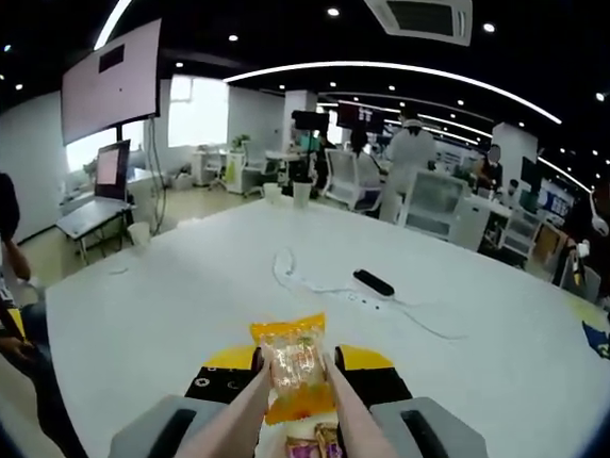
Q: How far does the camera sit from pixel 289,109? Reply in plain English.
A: The z-distance from the camera to pixel 289,109 is 560.0 centimetres.
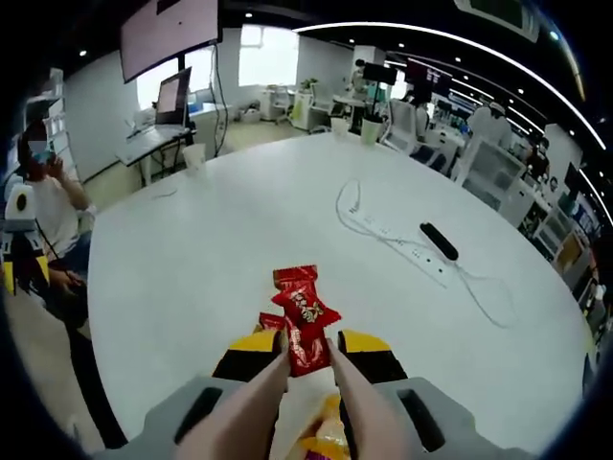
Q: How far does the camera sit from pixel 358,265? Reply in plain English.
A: The z-distance from the camera to pixel 358,265 is 32.8 centimetres.
